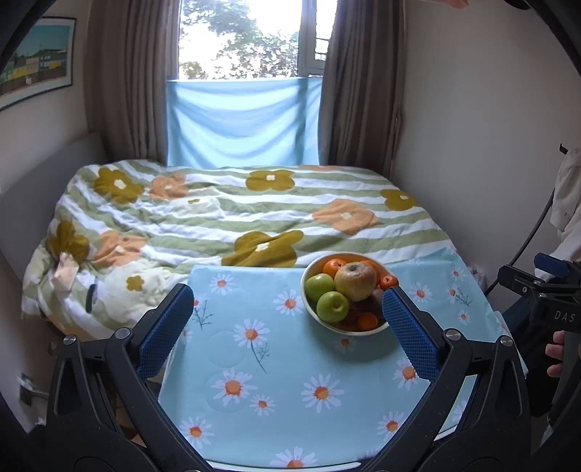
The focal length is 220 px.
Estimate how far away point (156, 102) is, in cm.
113.2
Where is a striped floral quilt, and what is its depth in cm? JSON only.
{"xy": [136, 223], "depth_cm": 85.2}
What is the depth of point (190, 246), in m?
0.780
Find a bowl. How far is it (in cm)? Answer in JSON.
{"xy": [315, 266], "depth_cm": 44.4}
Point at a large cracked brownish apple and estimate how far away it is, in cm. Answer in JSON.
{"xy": [356, 279], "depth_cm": 33.9}
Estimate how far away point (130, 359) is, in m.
0.052
